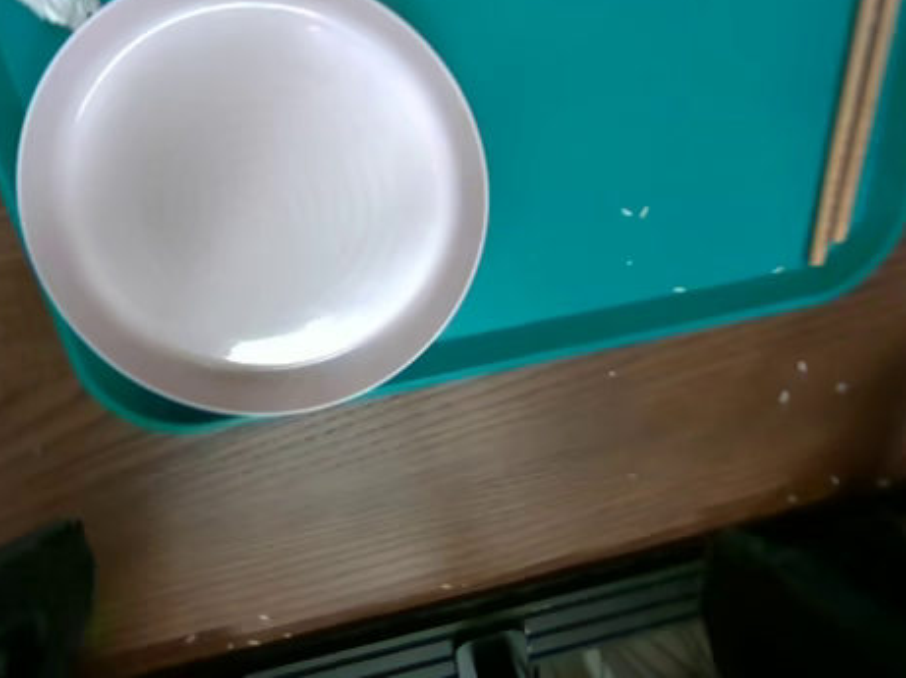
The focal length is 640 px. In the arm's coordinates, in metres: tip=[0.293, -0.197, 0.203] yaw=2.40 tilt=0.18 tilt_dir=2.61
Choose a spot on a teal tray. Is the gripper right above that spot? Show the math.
Teal tray: pixel (649, 79)
Going straight down, the gripper lands at: (316, 213)
Error right in the picture ≈ 0.150 m
Error up in the picture ≈ 0.057 m
Picture right, in the arm's axes = (cos(yaw), sin(yaw)) = (cos(2.40), sin(2.40)) = (-0.737, 0.675)
Picture up, in the arm's axes = (-sin(yaw), cos(yaw)) = (-0.675, -0.737)
Move = error right × picture right + error up × picture up = 0.150 × (-0.737, 0.675) + 0.057 × (-0.675, -0.737) = (-0.149, 0.059) m
Goal = tip + move = (0.293, -0.197) + (-0.149, 0.059) = (0.144, -0.138) m
Length of the move = √((-0.149)² + 0.059²) = 0.160 m
Lined up (within 0.02 m)? 0.160 ≥ 0.02, so no
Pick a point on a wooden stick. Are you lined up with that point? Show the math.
Wooden stick: pixel (824, 228)
Going straight down, the gripper lands at: (316, 213)
Error right in the picture ≈ 0.258 m
Error up in the picture ≈ -0.014 m
Picture right, in the arm's axes = (cos(yaw), sin(yaw)) = (cos(2.40), sin(2.40)) = (-0.737, 0.675)
Picture up, in the arm's axes = (-sin(yaw), cos(yaw)) = (-0.675, -0.737)
Move = error right × picture right + error up × picture up = 0.258 × (-0.737, 0.675) + (-0.014) × (-0.675, -0.737) = (-0.181, 0.184) m
Goal = tip + move = (0.293, -0.197) + (-0.181, 0.184) = (0.112, -0.013) m
Length of the move = √((-0.181)² + 0.184²) = 0.258 m
Lined up (within 0.02 m)? 0.258 ≥ 0.02, so no
